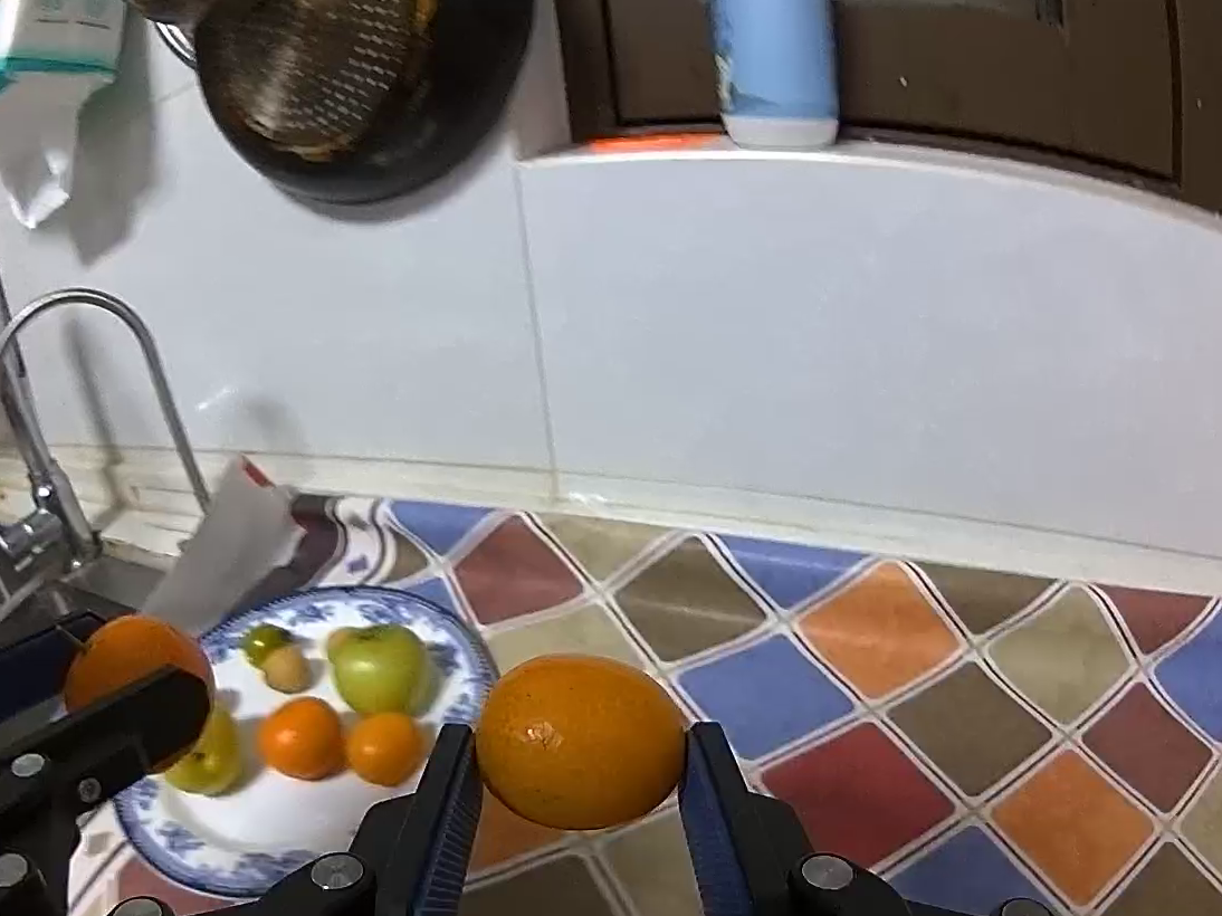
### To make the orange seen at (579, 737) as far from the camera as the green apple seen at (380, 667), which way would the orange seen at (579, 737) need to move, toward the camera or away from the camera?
away from the camera

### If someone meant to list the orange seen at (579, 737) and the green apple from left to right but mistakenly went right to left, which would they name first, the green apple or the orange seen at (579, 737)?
the orange

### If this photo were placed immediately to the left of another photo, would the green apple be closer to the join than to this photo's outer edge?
no

